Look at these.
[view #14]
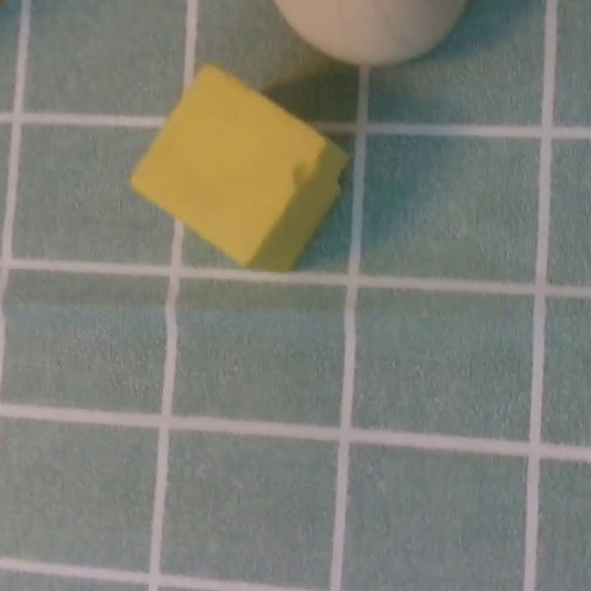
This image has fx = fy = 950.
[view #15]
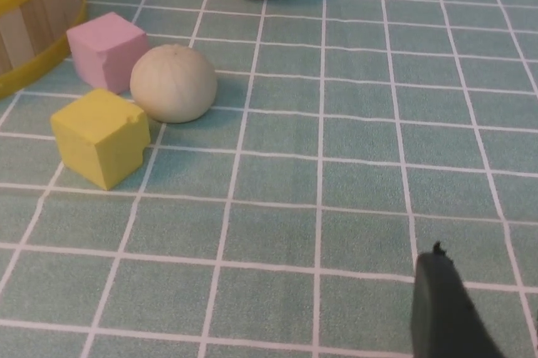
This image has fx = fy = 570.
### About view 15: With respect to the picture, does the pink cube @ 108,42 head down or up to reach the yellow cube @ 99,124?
down

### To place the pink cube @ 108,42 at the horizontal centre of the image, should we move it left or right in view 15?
right

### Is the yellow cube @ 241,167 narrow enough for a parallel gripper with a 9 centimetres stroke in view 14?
yes

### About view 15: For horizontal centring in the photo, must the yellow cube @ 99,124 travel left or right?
right

